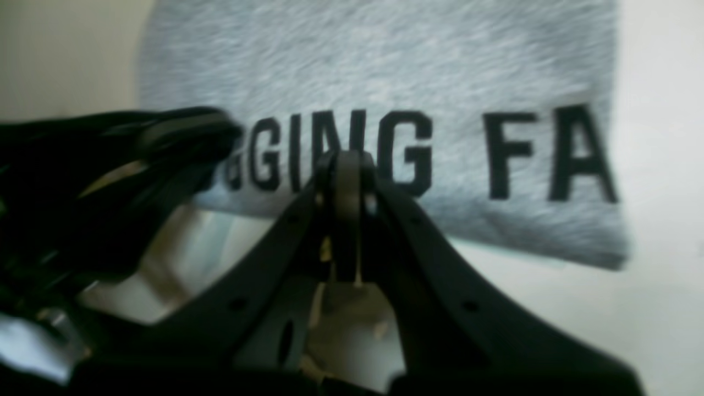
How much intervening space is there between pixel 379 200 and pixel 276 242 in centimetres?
3.5

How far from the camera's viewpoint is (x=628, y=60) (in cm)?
12.6

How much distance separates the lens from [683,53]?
0.396 ft

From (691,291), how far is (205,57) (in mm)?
282

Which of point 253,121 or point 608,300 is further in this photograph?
point 253,121

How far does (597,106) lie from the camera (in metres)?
0.131

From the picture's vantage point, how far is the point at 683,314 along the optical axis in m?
0.125

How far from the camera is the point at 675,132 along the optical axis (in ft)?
0.402

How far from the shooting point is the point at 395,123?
6.26 inches

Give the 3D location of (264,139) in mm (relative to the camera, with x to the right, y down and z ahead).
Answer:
(-54, -36, 185)

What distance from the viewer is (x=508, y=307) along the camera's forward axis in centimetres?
5.7

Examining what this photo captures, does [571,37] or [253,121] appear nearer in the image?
[571,37]

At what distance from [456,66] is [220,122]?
0.449 ft

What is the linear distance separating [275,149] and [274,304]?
0.136 metres

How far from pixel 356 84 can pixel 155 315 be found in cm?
22.2

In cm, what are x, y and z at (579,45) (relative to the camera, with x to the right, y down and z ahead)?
(10.0, -6.7, 13.2)

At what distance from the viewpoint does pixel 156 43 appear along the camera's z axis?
0.210 metres

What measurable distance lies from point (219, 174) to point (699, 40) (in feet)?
0.811

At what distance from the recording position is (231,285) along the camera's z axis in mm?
63

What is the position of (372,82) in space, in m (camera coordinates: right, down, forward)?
(0.011, -0.062, 0.162)
